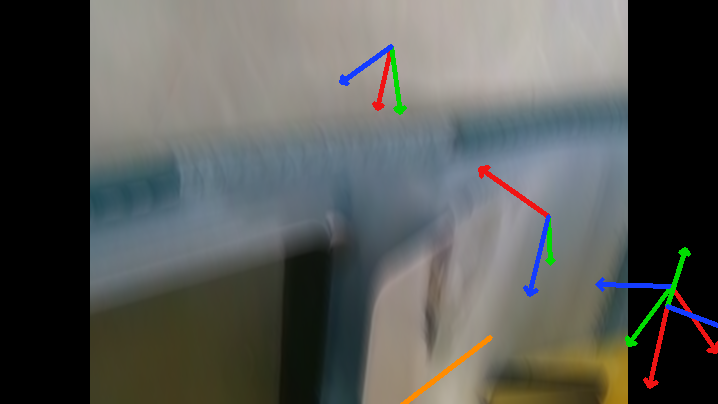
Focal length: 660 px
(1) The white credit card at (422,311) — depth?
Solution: 9.5 cm
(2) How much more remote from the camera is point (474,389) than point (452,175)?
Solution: 2.0 cm
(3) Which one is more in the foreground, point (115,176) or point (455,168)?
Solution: Point (115,176)
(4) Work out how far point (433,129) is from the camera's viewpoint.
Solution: 9.7 cm
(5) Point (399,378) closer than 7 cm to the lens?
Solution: No
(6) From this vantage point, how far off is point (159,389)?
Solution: 8.1 cm
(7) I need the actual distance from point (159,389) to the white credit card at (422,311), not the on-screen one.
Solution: 3.7 cm
